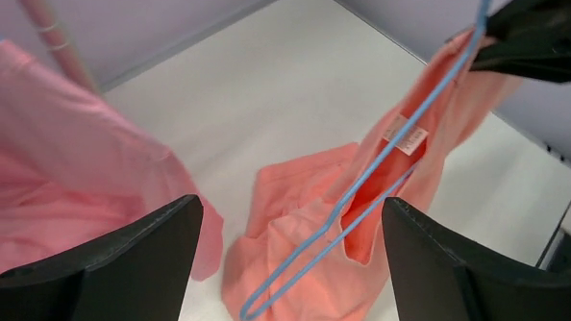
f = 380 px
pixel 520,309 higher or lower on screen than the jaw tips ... Lower.
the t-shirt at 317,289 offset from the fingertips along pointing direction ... 8.4 cm.
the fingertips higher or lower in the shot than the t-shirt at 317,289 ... Higher.
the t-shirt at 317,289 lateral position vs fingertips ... Right: 2.2 cm.
